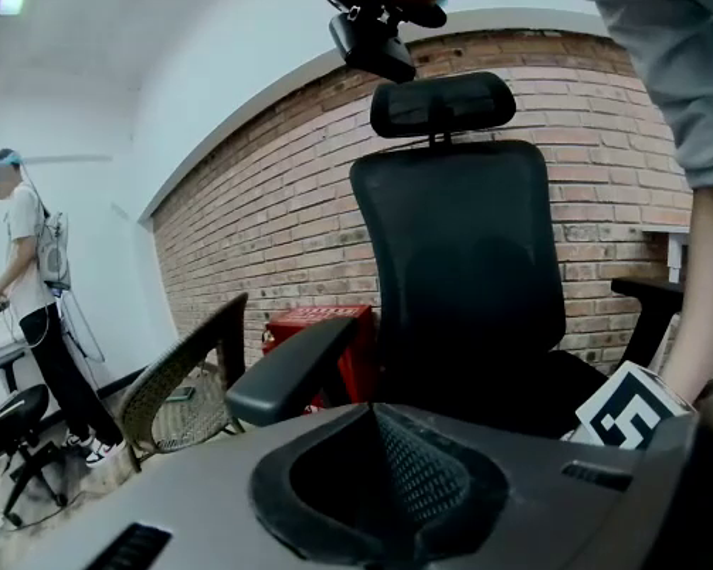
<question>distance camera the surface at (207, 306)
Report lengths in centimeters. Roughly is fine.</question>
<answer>127 centimeters</answer>
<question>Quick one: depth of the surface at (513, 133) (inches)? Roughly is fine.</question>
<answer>18 inches</answer>
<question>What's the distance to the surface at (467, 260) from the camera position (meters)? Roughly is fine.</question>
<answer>0.44 meters</answer>
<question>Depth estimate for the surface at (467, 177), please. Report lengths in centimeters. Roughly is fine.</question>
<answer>46 centimeters</answer>
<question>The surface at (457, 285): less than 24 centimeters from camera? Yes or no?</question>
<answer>no</answer>
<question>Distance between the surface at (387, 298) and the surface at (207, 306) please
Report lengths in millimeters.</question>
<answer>1348 millimeters</answer>
